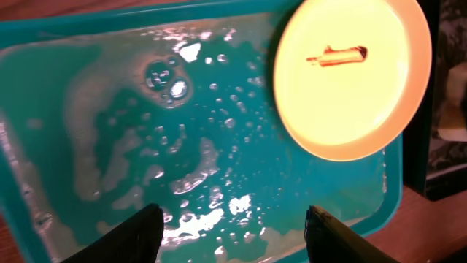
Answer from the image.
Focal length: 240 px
left or right: which way does the tray at x=117, y=145 go to reach the plate at x=352, y=66? Answer: Right
i'm wondering: would 0.2 m forward leave the fingertips short of the tray at x=117, y=145? Answer: No
Using the plate at x=352, y=66 as the anchor, which vertical direction in the image is the tray at x=117, y=145? Answer up or down. Answer: Down
